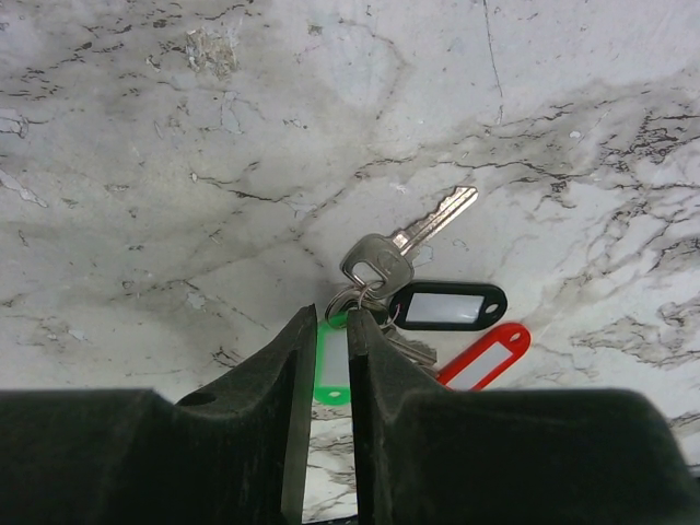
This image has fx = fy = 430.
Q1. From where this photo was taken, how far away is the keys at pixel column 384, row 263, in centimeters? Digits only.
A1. 15.4

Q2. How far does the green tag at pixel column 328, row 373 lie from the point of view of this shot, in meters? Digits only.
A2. 0.175

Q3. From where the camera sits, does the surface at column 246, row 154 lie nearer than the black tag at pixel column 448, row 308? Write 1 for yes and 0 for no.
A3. 1

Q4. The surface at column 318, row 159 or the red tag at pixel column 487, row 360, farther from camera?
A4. red tag at pixel column 487, row 360

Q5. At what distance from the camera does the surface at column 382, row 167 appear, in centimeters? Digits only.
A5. 13.7

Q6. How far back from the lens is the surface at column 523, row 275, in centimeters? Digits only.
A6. 16.7

